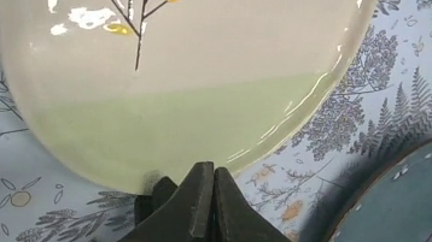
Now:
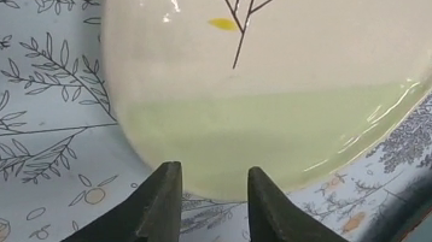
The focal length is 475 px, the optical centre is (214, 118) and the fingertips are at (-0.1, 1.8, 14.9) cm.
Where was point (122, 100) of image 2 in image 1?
[28, 106]
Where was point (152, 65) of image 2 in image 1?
[54, 72]
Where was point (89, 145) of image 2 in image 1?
[7, 150]
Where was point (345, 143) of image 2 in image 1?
[265, 134]
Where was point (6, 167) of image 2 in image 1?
out of view
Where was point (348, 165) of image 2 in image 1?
[273, 155]
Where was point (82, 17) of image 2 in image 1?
out of view
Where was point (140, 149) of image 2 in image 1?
[56, 152]
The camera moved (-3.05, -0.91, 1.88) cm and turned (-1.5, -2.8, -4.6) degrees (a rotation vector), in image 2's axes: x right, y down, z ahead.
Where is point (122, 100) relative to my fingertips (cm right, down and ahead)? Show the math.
Match in image 1: (28, 106)
Lens distortion: small
Without the rotation = (28, 106) rotated by (1.5, 2.8, 4.6) degrees = (56, 80)
Shift in x = 56 − 122 = -66 px
Pixels from centre = 56 − 214 = -158 px
Depth = (focal length × move right − pixels from centre × move ahead) / shift = (475 × (-3.05) − (-158) × 1.88) / (-66) = (-1448.75 − (-297.04)) / (-66) = -1151.71 / (-66) = 17.5 cm
Right of the camera = (x − centre x) × depth / focal length = (122 − 214) × 17.5 / 475 = -3.4 cm
Down from the camera = (y − centre y) × depth / focal length = (100 − 118) × 17.5 / 475 = -0.7 cm
From the fingertips = (right, down, depth) − fingertips = (-3.4, -0.7, 17.5) − (-0.1, 1.8, 14.9) = (-3.3, -2.5, 2.6) cm
If I closed now, would that point be between the fingertips? no
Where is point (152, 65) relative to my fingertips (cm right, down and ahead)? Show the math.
Match in image 1: (54, 72)
Lens distortion: small
Without the rotation = (54, 72) rotated by (1.5, 2.8, 4.6) degrees = (84, 49)
Shift in x = 84 − 152 = -68 px
Pixels from centre = 84 − 214 = -130 px
Depth = (focal length × move right − pixels from centre × move ahead) / shift = (475 × (-3.05) − (-130) × 1.88) / (-68) = (-1448.75 − (-244.4)) / (-68) = -1204.35 / (-68) = 17.7 cm
Right of the camera = (x − centre x) × depth / focal length = (152 − 214) × 17.7 / 475 = -2.3 cm
Down from the camera = (y − centre y) × depth / focal length = (65 − 118) × 17.7 / 475 = -2.0 cm
From the fingertips = (right, down, depth) − fingertips = (-2.3, -2.0, 17.7) − (-0.1, 1.8, 14.9) = (-2.2, -3.8, 2.8) cm
If I closed now, would that point be between the fingertips? no
